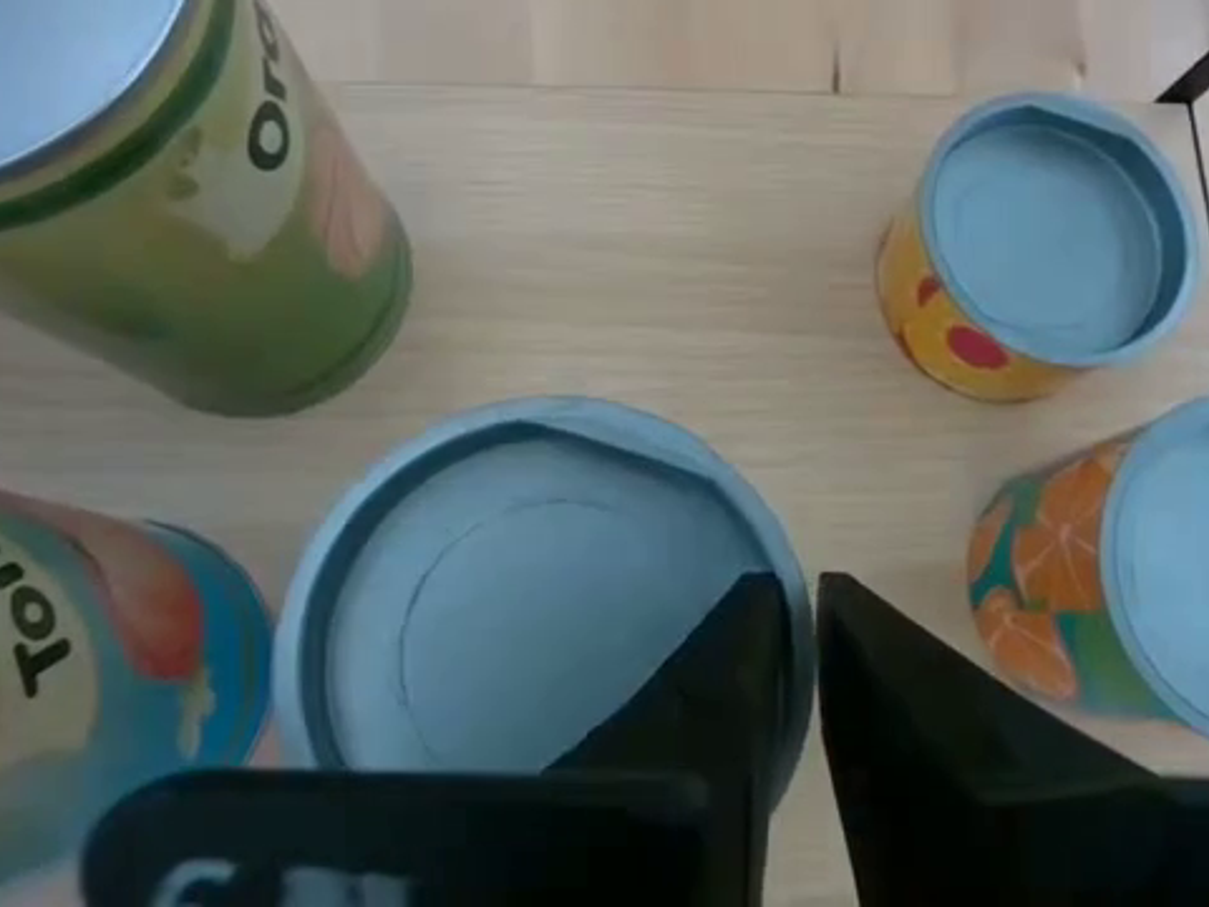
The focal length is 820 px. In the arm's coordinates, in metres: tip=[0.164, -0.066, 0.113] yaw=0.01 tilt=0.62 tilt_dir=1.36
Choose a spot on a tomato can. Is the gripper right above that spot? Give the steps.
Tomato can: pixel (54, 643)
Where the gripper would land: (708, 632)
Gap right in the image ≈ -0.097 m
Gap up in the image ≈ -0.005 m
Image right, in the arm's axes = (cos(yaw), sin(yaw)) = (cos(0.01), sin(0.01)) = (1.000, 0.010)
Image up, in the arm's axes = (-sin(yaw), cos(yaw)) = (-0.010, 1.000)
Move = gap right × image right + gap up × image up = -0.097 × (1.000, 0.010) + (-0.005) × (-0.010, 1.000) = (-0.097, -0.006) m
Goal = tip + move = (0.164, -0.066) + (-0.097, -0.006) = (0.067, -0.072) m
Length of the move = √((-0.097)² + (-0.006)²) = 0.097 m
Lined up (within 0.02 m)? 0.097 ≥ 0.02, so no
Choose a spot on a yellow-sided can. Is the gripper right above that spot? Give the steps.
Yellow-sided can: pixel (1049, 253)
Where the gripper would land: (708, 632)
Gap right in the image ≈ 0.074 m
Gap up in the image ≈ 0.083 m
Image right, in the arm's axes = (cos(yaw), sin(yaw)) = (cos(0.01), sin(0.01)) = (1.000, 0.010)
Image up, in the arm's axes = (-sin(yaw), cos(yaw)) = (-0.010, 1.000)
Move = gap right × image right + gap up × image up = 0.074 × (1.000, 0.010) + 0.083 × (-0.010, 1.000) = (0.073, 0.084) m
Goal = tip + move = (0.164, -0.066) + (0.073, 0.084) = (0.237, 0.018) m
Length of the move = √(0.073² + 0.084²) = 0.111 m
Lined up (within 0.02 m)? 0.111 ≥ 0.02, so no
